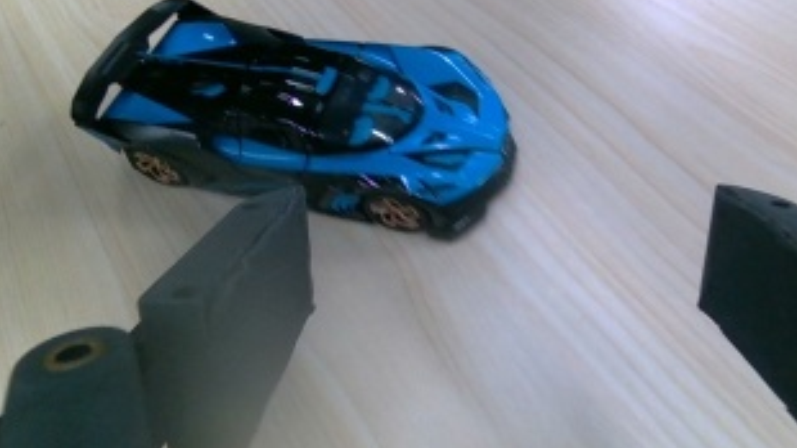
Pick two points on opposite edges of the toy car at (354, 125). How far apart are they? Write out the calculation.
True span ≈ 15.4 cm
Endpoints: (89, 73), (512, 157)
Apparent span = √((512 - 89)² + (157 - 73)²) = 431 px
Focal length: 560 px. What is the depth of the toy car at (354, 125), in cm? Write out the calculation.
Distance = focal length × true span / apparent span = 560 × 15.4 / 431 = 20.0 cm
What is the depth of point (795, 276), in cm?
7.5
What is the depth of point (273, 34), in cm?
21.4
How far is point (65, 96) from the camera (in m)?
0.240
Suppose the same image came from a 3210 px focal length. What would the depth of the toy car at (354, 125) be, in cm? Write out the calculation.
Distance = focal length × true span / apparent span = 3210 × 15.4 / 431 = 114.7 cm
